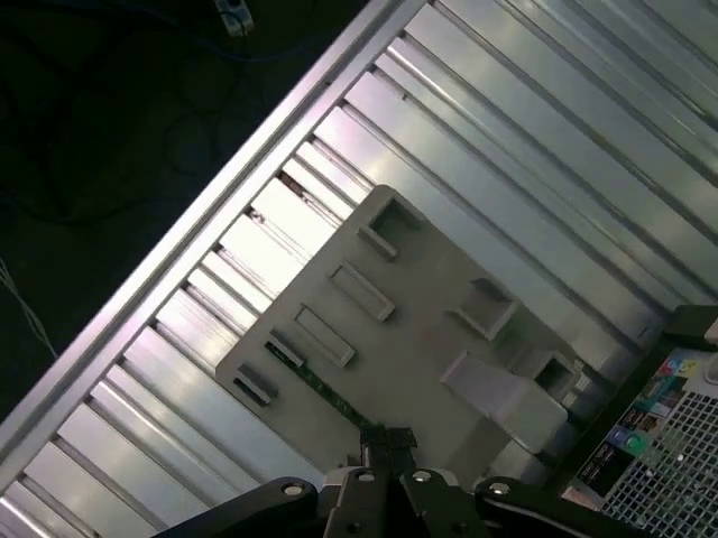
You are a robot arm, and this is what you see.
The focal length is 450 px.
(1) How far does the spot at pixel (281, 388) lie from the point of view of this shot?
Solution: Approx. 0.35 metres.
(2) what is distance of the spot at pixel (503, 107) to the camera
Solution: Approx. 0.37 metres.
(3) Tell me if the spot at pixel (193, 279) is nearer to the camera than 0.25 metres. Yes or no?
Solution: No.
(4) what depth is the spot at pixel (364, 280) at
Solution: Approx. 0.35 metres.
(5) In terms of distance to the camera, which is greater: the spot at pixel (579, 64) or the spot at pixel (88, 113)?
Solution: The spot at pixel (88, 113).
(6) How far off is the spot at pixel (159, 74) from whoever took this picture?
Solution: Approx. 1.17 metres.
